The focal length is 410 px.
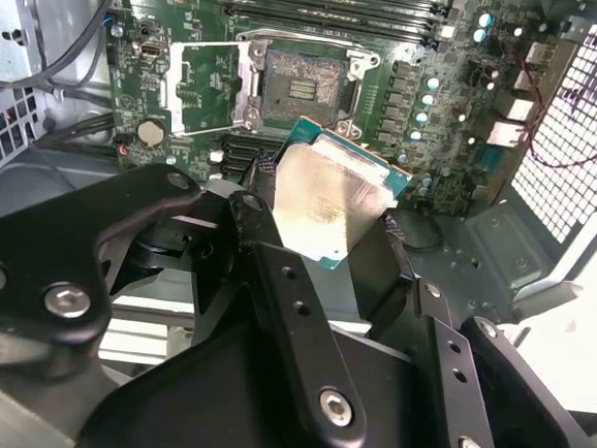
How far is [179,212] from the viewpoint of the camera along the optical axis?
9.9 centimetres

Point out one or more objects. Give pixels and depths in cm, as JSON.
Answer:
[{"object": "cover", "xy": [205, 87], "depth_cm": 30.6}]

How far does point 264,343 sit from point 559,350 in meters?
0.251

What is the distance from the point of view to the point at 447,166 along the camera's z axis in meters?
0.341

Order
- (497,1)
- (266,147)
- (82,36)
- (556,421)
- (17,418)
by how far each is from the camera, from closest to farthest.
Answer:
(17,418), (556,421), (82,36), (497,1), (266,147)

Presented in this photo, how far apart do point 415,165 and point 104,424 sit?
1.055 ft

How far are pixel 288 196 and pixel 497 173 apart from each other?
9.56 inches

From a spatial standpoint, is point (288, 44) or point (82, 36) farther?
point (288, 44)

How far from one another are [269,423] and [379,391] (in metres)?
0.025

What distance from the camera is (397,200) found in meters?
0.361

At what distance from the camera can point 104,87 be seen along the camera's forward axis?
32.0cm

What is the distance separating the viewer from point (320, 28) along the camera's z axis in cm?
28.1

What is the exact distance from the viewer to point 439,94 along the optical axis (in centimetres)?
30.7

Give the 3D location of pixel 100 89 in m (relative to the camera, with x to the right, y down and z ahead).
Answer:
(-0.156, -0.107, 0.321)

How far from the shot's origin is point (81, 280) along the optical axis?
6.4cm

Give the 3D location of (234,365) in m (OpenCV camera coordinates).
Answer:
(-0.011, 0.024, 0.069)

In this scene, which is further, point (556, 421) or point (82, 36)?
point (82, 36)

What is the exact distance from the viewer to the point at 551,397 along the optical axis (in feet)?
0.304
